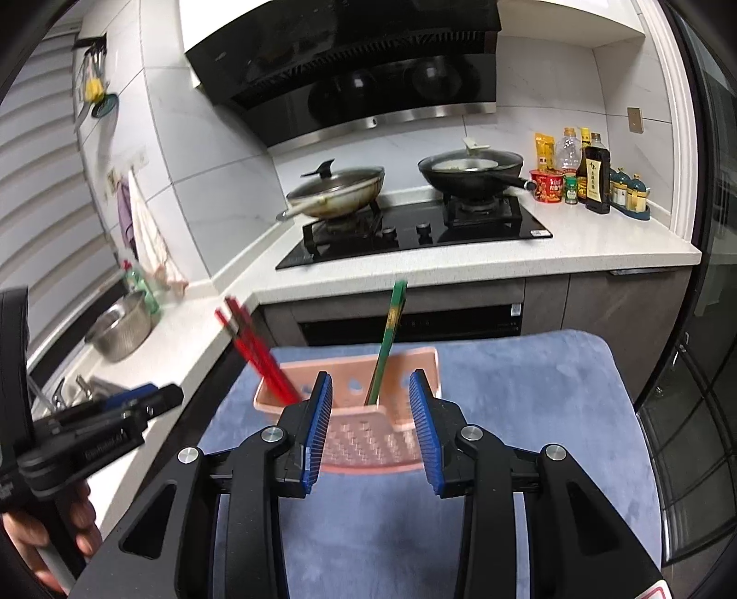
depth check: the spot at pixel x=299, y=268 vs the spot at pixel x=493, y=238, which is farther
the spot at pixel x=299, y=268
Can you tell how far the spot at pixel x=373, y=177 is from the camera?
about 767 millimeters
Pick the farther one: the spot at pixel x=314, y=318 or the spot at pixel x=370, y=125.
the spot at pixel x=370, y=125
